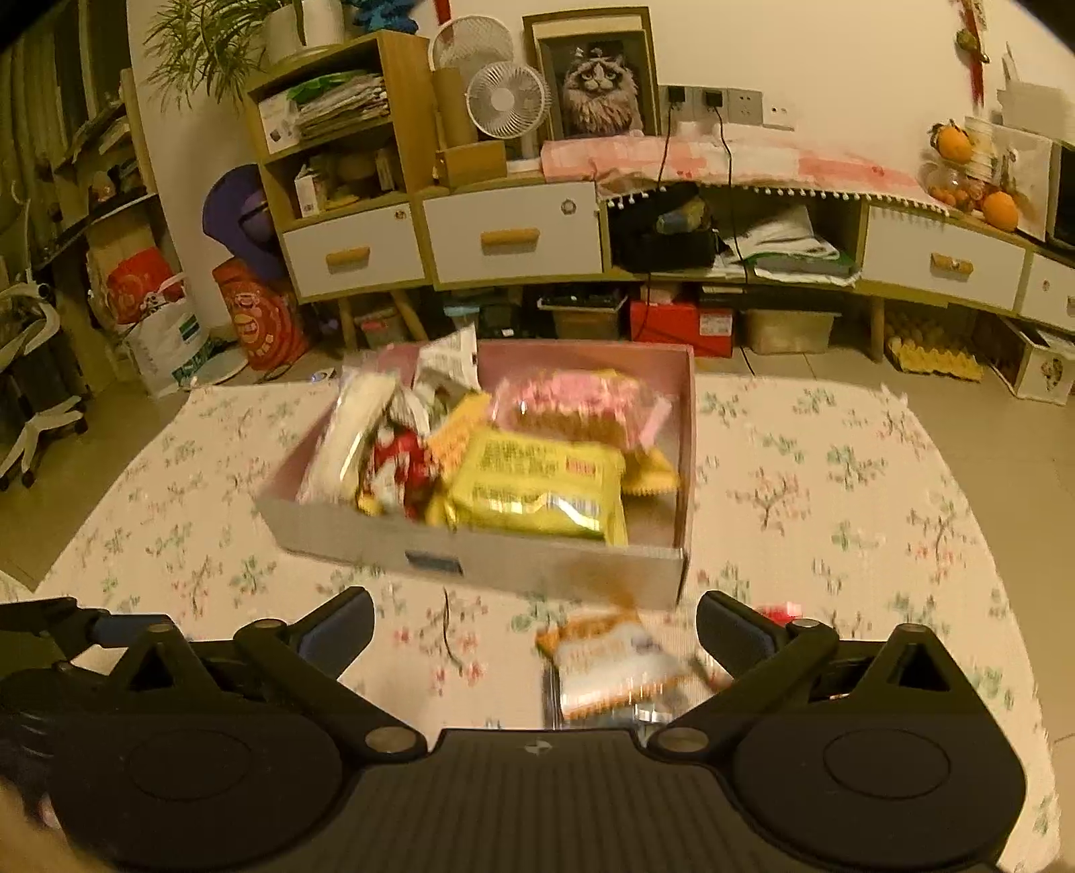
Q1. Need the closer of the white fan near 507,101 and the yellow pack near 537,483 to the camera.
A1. The yellow pack.

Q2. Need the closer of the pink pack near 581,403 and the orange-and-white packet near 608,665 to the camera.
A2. The orange-and-white packet.

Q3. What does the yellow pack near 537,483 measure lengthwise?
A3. 8.4 cm.

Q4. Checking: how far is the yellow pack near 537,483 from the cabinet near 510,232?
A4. 85.0 cm.

